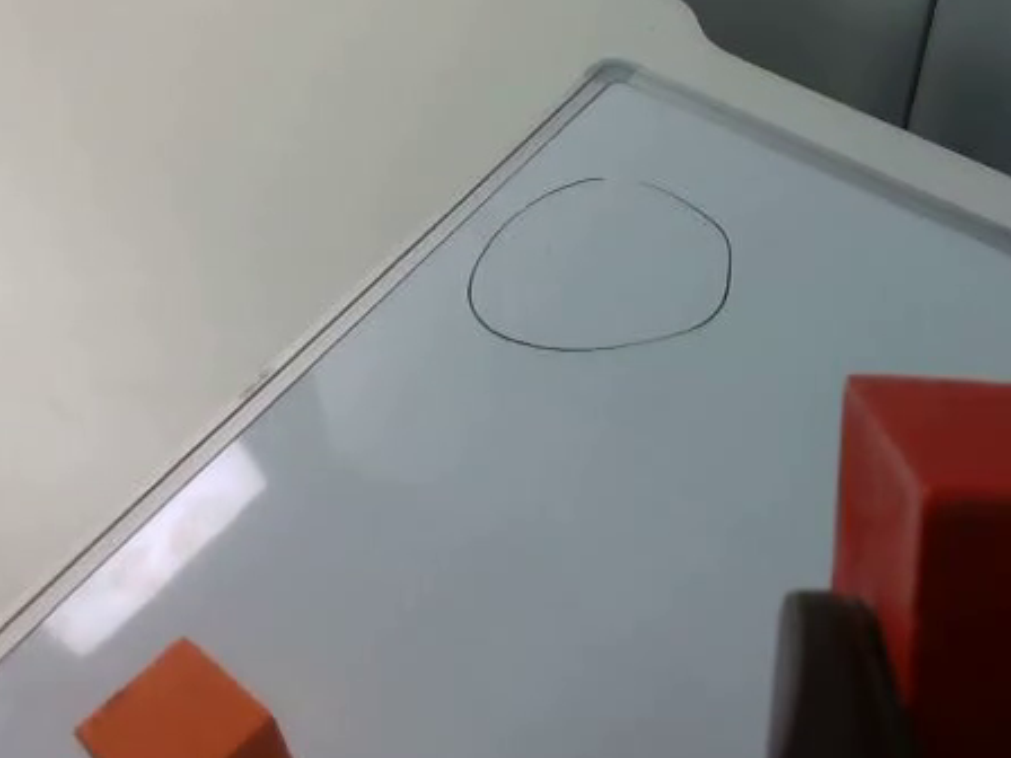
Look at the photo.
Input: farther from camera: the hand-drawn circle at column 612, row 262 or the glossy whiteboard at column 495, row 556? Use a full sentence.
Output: Of the hand-drawn circle at column 612, row 262 and the glossy whiteboard at column 495, row 556, the camera is farther from the hand-drawn circle.
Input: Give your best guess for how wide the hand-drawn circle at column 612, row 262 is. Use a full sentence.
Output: The breadth of the hand-drawn circle at column 612, row 262 is about 13.2 centimetres.
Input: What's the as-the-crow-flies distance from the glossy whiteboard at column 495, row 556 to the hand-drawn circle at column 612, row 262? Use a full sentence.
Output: The straight-line distance between the glossy whiteboard at column 495, row 556 and the hand-drawn circle at column 612, row 262 is 18.3 centimetres.
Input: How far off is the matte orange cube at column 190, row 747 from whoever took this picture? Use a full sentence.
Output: The camera sees the matte orange cube at column 190, row 747 at a depth of 48.5 centimetres.
